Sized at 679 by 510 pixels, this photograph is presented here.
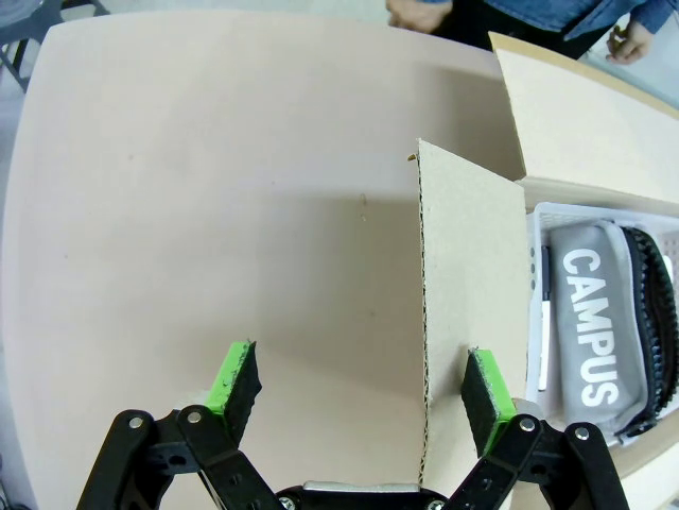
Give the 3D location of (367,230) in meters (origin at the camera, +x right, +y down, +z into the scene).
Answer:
(0.022, -0.024, 0.307)

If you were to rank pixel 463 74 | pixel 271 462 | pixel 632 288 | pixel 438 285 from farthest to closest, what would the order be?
pixel 463 74
pixel 271 462
pixel 632 288
pixel 438 285

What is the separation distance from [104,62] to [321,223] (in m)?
0.249

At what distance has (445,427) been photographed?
0.137 m

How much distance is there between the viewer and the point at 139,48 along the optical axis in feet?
0.899

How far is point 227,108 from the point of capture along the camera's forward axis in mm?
289

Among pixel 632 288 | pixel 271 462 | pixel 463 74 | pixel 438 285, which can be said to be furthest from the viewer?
pixel 463 74

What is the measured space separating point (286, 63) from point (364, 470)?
1.174ft

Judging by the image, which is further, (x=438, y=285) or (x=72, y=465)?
(x=72, y=465)

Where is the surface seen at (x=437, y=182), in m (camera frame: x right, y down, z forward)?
(0.037, -0.030, 0.142)

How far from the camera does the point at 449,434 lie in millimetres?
138

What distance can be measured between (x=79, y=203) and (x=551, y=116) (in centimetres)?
36.8

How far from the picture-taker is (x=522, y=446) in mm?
85

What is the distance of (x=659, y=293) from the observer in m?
0.244

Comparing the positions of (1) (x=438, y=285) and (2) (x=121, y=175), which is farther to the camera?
(2) (x=121, y=175)

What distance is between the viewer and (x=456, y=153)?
324 millimetres

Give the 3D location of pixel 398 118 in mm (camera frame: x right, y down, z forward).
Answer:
(50, -122, 315)

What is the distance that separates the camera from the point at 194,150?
283 mm

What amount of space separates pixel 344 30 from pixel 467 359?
30.1 centimetres

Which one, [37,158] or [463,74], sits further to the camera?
[463,74]

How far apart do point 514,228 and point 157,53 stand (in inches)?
12.30

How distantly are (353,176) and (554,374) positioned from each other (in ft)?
0.831

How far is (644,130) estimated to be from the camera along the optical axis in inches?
10.05
